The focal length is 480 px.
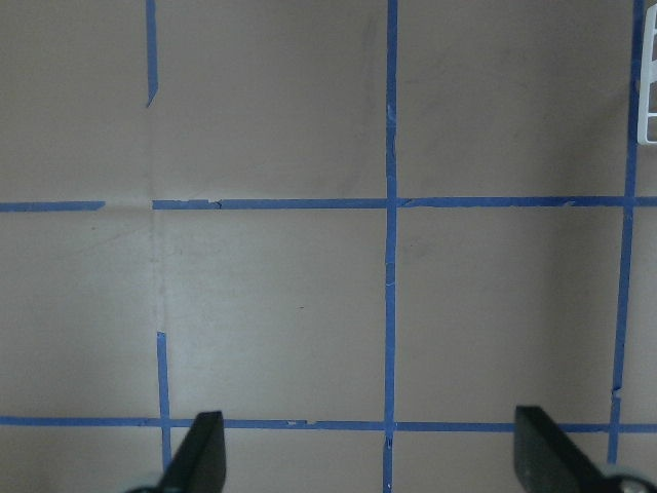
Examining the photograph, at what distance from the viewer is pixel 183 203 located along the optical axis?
0.50 meters

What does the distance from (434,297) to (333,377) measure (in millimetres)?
139

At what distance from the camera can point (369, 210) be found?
1.626 feet

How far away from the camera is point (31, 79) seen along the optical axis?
49.7 cm

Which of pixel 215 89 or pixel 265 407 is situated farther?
pixel 265 407

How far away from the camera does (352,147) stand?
489 millimetres

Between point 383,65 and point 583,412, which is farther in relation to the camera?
point 583,412

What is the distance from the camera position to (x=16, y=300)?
52.5cm

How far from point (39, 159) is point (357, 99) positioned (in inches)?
13.48

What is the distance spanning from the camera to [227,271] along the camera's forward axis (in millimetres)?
510

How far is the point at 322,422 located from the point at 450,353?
15.8 centimetres

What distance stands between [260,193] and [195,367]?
203 mm

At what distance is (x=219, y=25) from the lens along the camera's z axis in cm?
48.1

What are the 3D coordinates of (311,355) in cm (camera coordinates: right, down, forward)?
(-2.1, 11.8, 51.6)

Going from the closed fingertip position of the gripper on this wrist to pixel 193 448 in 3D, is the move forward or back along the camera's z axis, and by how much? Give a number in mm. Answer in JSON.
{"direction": "back", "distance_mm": 38}

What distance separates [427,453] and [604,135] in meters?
0.38

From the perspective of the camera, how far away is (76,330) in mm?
525

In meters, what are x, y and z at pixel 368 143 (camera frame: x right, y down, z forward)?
(0.038, -0.105, 0.488)

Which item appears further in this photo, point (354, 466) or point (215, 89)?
point (354, 466)

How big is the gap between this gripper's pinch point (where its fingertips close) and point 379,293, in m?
0.35

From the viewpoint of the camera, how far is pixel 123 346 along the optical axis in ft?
1.72

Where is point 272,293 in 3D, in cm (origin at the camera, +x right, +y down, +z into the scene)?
(-6.2, 5.0, 51.0)

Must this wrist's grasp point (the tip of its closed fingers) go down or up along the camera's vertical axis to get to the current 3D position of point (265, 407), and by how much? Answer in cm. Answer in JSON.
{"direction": "down", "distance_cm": 11.9}

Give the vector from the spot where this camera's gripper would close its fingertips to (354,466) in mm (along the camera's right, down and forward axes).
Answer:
(15, 186, 367)
